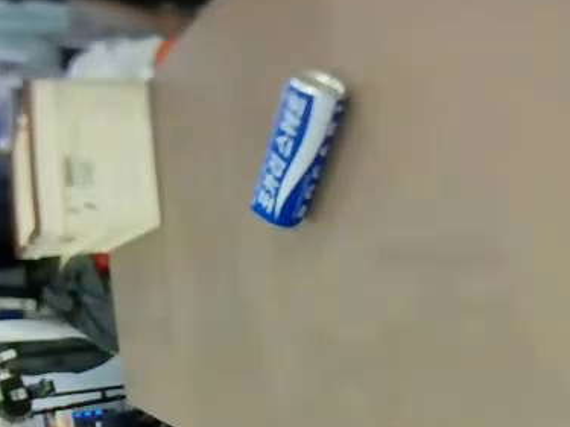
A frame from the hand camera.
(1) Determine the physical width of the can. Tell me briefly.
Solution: Roughly 5.0 cm.
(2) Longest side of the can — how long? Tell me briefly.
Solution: close to 14.2 cm
